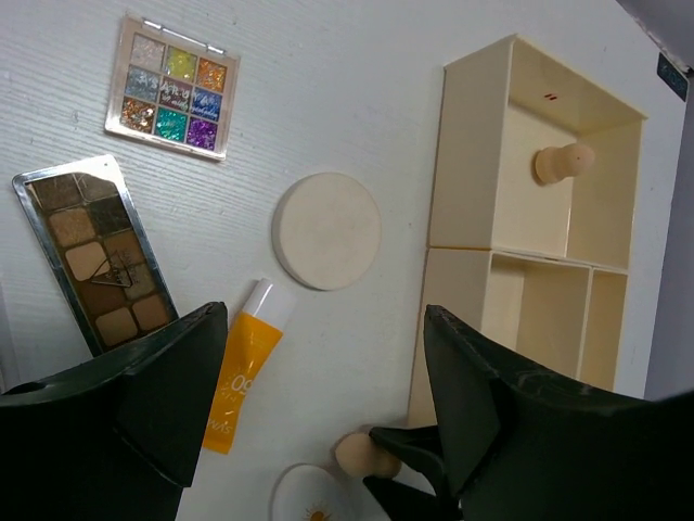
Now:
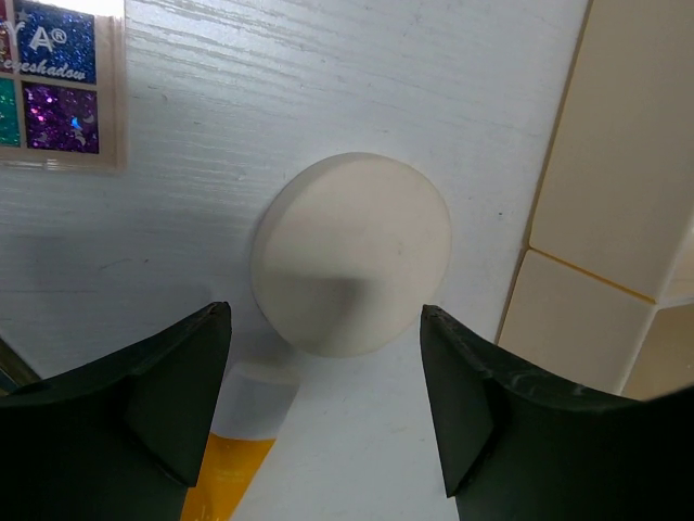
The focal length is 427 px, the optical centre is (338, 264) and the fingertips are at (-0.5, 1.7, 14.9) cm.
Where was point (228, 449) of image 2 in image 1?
[257, 325]
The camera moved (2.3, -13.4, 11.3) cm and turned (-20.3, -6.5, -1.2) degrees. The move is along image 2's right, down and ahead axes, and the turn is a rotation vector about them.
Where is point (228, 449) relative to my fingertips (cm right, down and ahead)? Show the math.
Same point in image 1: (257, 325)
Lens distortion: small
Without the rotation = (257, 325) rotated by (20.3, 6.5, 1.2) degrees = (306, 171)
Disparity in y = 171 − 449 = -278 px
Pixels from centre = 171 − 264 = -93 px
Depth = (focal length × move down − pixels from centre × move ahead) ÷ disparity = (427 × (-13.4) − (-93) × 11.3) ÷ (-278) = (-5721.8 − (-1050.9)) ÷ (-278) = -4670.9 ÷ (-278) = 16.8 cm
Right of the camera = (x − centre x) × depth ÷ focal length = (228 − 338) × 16.8 ÷ 427 = -4.3 cm
Down from the camera = (y − centre y) × depth ÷ focal length = (449 − 264) × 16.8 ÷ 427 = 7.3 cm
From the fingertips = (right, down, depth) − fingertips = (-4.3, 7.3, 16.8) − (-0.5, 1.7, 14.9) = (-3.8, 5.6, 1.9) cm
If I closed now, would that point be between the fingertips? no
